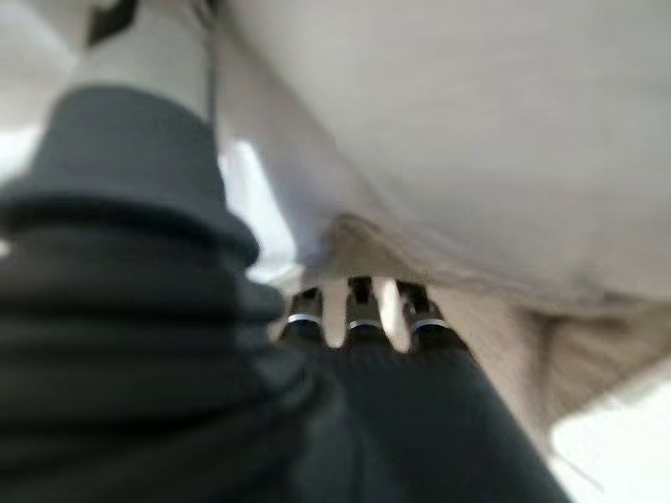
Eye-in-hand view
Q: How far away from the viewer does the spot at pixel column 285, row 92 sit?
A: 17.7 cm.
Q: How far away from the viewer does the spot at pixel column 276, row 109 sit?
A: 17.8 cm.
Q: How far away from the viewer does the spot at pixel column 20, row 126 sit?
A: 15.4 cm.
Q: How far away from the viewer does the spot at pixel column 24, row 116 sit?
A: 15.4 cm.
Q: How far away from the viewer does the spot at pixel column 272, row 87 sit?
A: 17.6 cm.
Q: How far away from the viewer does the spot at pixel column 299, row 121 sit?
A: 17.9 cm.
